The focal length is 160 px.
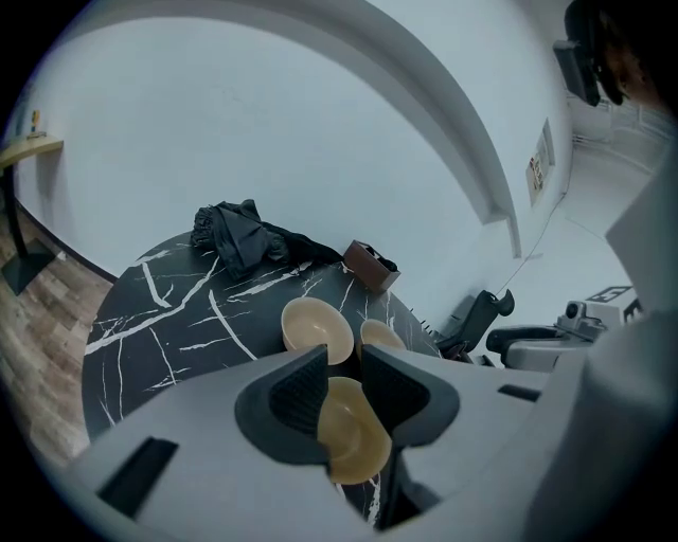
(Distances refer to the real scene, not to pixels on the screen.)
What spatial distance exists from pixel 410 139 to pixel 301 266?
62.2 cm

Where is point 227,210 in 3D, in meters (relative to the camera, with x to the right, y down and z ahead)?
(-0.227, -0.116, 0.270)

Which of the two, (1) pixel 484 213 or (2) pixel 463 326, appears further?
(2) pixel 463 326

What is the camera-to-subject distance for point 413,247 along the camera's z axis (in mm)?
777

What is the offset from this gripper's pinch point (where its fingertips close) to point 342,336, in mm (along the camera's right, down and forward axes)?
(-5, 61, 145)

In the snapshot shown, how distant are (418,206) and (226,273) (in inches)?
29.53

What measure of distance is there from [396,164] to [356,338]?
0.616 meters

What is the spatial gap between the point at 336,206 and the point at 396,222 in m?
0.285

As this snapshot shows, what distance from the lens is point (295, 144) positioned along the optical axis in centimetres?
42.7

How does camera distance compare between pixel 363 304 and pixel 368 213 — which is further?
pixel 368 213

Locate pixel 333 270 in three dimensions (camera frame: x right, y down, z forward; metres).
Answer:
(-0.026, 0.008, 0.524)

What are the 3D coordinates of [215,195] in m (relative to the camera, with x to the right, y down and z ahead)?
(-0.432, -0.251, 0.439)

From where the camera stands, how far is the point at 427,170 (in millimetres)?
572

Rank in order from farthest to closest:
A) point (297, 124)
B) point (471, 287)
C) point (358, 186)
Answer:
1. point (471, 287)
2. point (358, 186)
3. point (297, 124)

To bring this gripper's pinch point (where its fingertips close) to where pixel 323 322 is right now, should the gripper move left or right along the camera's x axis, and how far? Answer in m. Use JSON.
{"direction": "left", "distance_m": 0.039}

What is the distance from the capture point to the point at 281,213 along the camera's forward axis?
1.766 ft

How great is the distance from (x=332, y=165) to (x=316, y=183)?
8.3 centimetres

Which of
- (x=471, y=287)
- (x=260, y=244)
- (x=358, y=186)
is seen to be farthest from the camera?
(x=471, y=287)

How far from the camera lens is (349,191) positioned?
55.4cm

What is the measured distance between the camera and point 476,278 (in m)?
0.993

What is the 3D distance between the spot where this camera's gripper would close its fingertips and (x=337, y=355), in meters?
0.140

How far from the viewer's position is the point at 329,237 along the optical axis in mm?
639

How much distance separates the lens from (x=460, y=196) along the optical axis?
676 millimetres

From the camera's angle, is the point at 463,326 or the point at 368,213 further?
the point at 463,326

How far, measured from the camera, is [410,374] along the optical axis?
0.061 meters

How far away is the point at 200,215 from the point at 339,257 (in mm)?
465

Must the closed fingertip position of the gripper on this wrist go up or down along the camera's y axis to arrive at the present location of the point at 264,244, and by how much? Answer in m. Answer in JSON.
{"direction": "up", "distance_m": 0.104}
